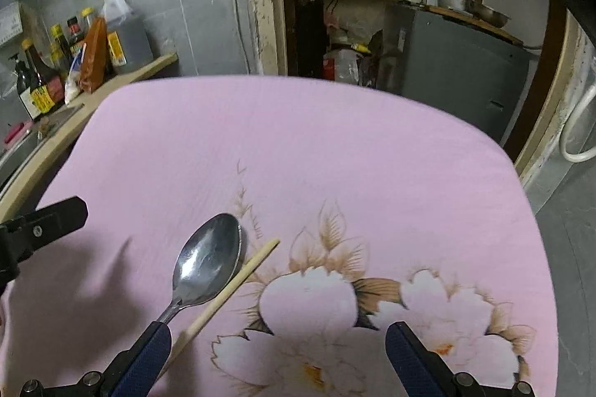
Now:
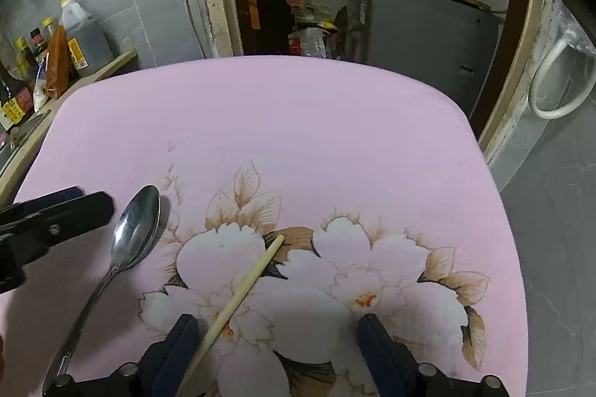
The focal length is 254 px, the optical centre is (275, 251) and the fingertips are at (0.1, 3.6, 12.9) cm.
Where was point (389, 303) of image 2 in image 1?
[463, 353]
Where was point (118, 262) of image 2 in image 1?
[182, 297]
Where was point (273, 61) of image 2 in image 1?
[333, 88]
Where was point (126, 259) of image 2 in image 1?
[193, 294]
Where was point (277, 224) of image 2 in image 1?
[366, 272]
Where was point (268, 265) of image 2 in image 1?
[359, 315]
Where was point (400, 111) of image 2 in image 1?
[460, 159]
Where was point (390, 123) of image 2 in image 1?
[453, 171]
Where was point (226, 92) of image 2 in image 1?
[290, 116]
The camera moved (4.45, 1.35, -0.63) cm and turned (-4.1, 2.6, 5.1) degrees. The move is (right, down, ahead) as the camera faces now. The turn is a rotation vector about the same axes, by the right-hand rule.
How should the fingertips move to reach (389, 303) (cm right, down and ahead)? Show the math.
Match in image 1: (463, 353)
Lens distortion: too large to triangulate
Estimated depth ≈ 11.8 cm
Right of the camera ≈ 5.8 cm
Down from the camera ≈ 2.7 cm
Offset = (right, down, depth) − fingertips = (5.8, 2.7, 11.8) − (0.1, 3.6, 12.9) = (5.7, -0.9, -1.1) cm
Between the fingers? no
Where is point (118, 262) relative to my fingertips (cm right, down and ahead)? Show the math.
Match in image 1: (182, 297)
Lens distortion: too large to triangulate
Estimated depth ≈ 12.5 cm
Right of the camera ≈ -9.0 cm
Down from the camera ≈ 0.7 cm
Offset = (right, down, depth) − fingertips = (-9.0, 0.7, 12.5) − (0.1, 3.6, 12.9) = (-9.1, -2.9, -0.4) cm
Between the fingers? no
